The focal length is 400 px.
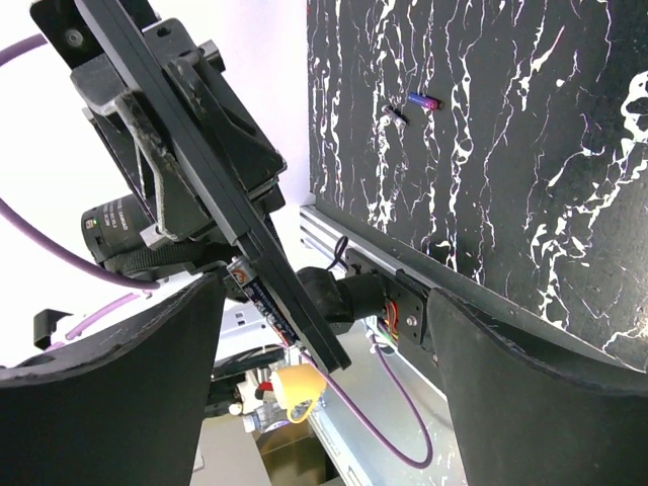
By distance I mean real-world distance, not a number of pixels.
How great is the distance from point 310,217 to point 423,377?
37.8 cm

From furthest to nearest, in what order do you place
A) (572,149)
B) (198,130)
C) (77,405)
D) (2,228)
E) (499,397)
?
(2,228), (572,149), (198,130), (499,397), (77,405)

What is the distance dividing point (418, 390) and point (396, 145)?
33.5 cm

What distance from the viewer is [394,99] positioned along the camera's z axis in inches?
19.13

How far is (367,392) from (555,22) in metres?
0.593

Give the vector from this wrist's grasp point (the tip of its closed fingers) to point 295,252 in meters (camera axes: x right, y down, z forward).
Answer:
(-0.070, -0.008, 0.715)

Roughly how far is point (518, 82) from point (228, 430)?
112.67 inches

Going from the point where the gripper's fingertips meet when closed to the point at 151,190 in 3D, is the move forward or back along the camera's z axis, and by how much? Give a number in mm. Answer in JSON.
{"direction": "forward", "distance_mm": 30}

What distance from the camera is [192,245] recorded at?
27.9 cm

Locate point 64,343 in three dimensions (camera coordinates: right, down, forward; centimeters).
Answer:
(-24.3, 8.9, 36.2)

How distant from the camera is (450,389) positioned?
0.122m

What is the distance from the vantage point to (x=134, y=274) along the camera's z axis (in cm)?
27.6

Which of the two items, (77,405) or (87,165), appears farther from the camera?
(87,165)

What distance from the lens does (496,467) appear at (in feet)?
0.293

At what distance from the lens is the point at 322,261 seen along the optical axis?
2.540ft

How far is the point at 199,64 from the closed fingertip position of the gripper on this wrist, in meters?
0.124

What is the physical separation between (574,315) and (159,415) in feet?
1.101

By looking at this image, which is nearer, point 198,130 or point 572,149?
point 198,130

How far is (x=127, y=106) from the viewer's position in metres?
0.114

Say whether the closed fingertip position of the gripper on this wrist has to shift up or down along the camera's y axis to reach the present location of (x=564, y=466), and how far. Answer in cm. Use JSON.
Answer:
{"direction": "down", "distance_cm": 1.8}

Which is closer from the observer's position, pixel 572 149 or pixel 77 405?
pixel 77 405

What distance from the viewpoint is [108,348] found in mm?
88

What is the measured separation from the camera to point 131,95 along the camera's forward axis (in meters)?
0.117

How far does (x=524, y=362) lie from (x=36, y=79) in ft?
2.346

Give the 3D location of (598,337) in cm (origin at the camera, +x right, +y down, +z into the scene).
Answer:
(21.3, 7.1, 30.9)

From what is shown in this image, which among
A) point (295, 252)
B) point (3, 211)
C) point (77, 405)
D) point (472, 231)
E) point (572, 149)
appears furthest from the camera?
point (295, 252)

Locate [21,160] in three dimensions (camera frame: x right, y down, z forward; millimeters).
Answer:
(-461, -131, 590)
